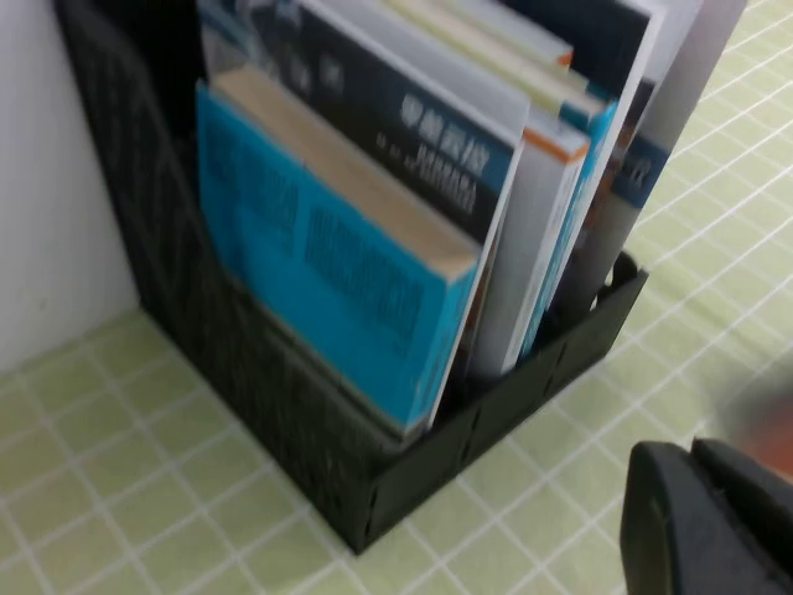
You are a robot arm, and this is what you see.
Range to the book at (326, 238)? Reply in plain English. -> That's 35.8 cm.
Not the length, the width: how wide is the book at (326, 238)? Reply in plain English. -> 18.2 cm
